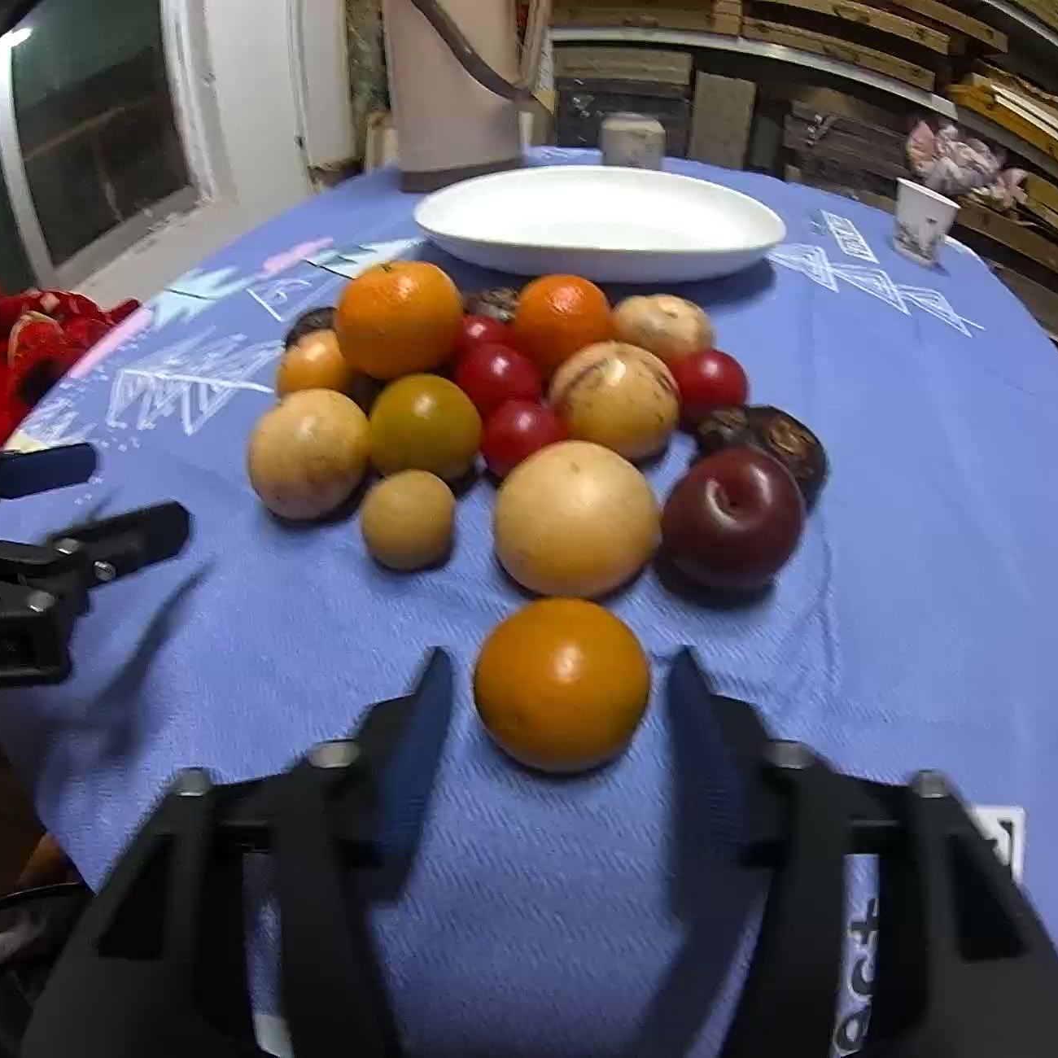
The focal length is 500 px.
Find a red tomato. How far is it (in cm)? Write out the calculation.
Location: (519, 427)
Opposite edges: (482, 452), (551, 411)
Apparent size = √((551 − 482)² + (452 − 411)²) = 80 px
Physical size ≈ 2.5 cm
Distance = focal length × physical size / apparent size = 500 × 2.5 / 80 = 15.6 cm
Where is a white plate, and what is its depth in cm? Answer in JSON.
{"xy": [596, 222], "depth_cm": 33.4}
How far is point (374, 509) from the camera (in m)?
0.133
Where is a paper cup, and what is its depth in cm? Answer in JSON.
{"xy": [926, 215], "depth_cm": 32.0}
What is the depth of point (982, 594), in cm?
13.1
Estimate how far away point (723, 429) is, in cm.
15.4
